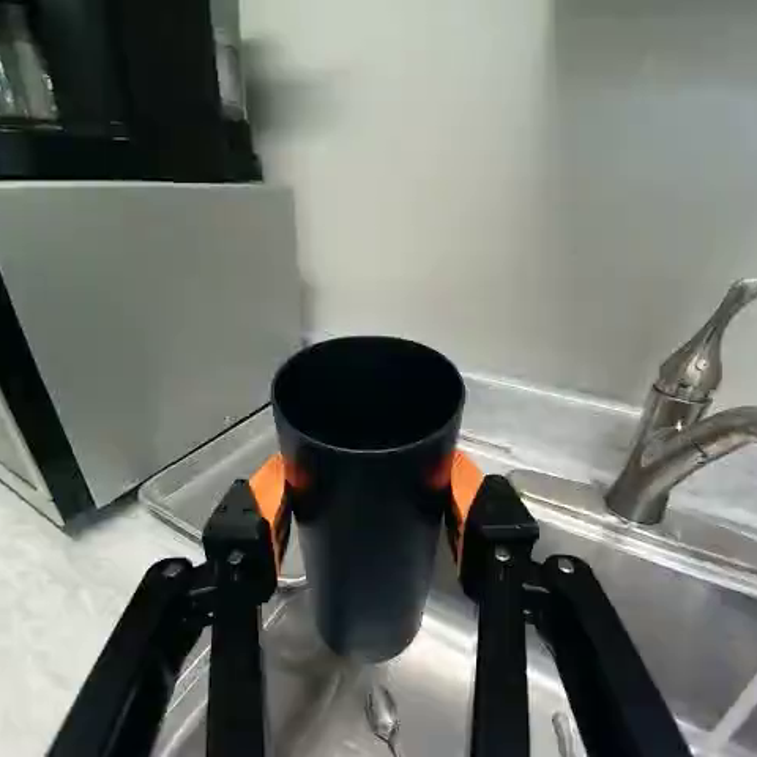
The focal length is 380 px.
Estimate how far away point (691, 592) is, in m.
0.369
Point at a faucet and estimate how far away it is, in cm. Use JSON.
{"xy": [677, 440], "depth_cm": 32.5}
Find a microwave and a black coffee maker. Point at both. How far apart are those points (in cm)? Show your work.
Microwave: at (95, 327), depth ~ 33.2 cm
Black coffee maker: at (43, 87), depth ~ 36.2 cm
Offset in the image plane ~ 25.9 cm
Depth offset = 36.2 - 33.2 = 3.0 cm
Distance = sqrt(offset in the image plane**2 + depth offset**2) = sqrt(25.9**2 + 3.0**2) = 26.1 cm
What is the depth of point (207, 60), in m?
0.390
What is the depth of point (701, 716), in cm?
39.1
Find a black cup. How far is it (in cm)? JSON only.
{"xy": [366, 406], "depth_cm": 18.0}
